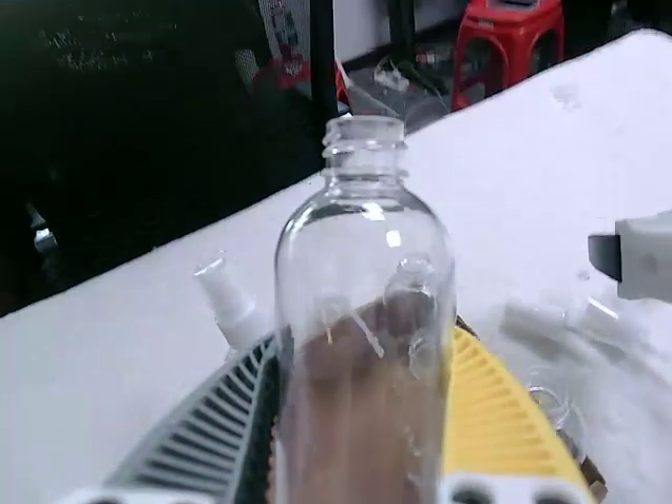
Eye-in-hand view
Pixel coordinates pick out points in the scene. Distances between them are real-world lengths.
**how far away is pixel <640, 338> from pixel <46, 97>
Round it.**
The distance is about 22 inches.

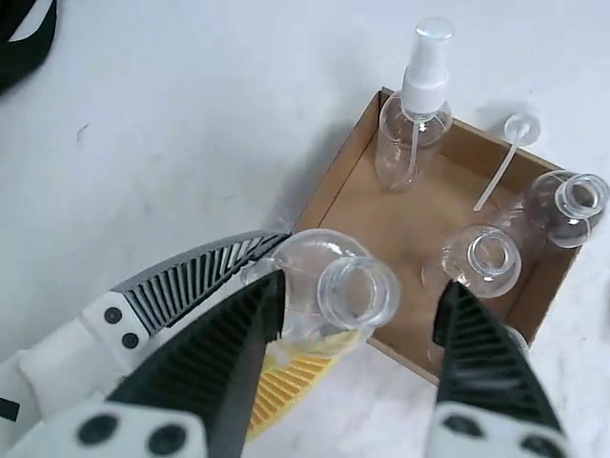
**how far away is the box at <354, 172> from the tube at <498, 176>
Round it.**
The distance is about 4 inches.

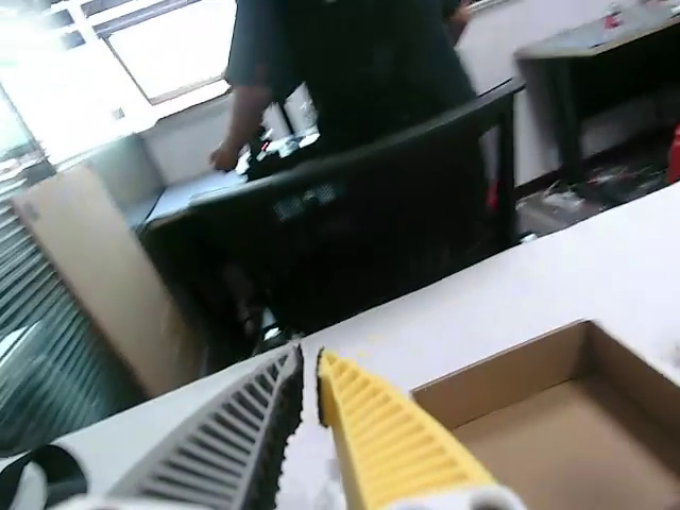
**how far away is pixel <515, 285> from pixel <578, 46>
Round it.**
The distance is about 84 inches.

